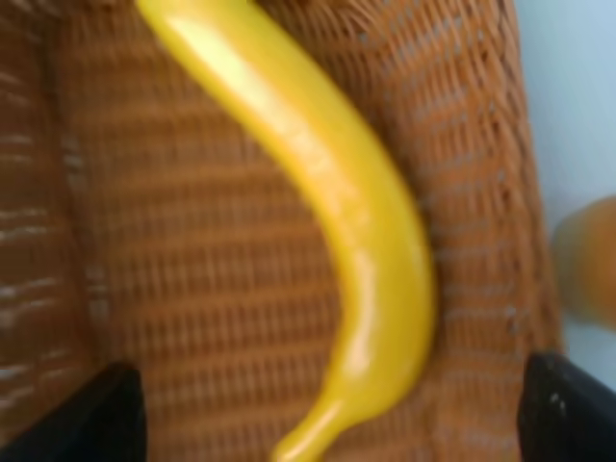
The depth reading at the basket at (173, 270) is 0.23 metres.
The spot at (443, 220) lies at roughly 0.22 metres from the camera.
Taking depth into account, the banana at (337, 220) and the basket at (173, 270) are 0.07 metres apart.
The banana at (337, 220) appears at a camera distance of 0.21 metres.
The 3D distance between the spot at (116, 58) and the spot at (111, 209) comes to 0.06 metres.
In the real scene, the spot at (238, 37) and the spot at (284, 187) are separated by 0.06 metres, point to point.
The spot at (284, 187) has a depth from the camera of 0.24 metres.
